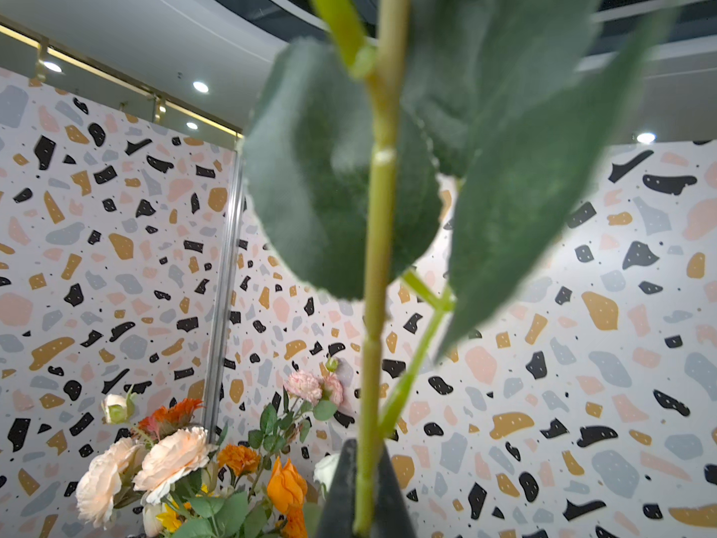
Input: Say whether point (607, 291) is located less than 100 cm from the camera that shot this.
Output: yes
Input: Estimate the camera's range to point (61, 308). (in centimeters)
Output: Maybe 69.1 cm.
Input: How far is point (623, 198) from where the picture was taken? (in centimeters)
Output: 50.9 cm, roughly.
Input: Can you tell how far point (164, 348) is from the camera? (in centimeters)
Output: It's about 86.3 cm away.
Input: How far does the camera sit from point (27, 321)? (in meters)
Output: It's roughly 0.652 m from the lens.
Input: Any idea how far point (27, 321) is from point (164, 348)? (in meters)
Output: Roughly 0.269 m in a straight line.
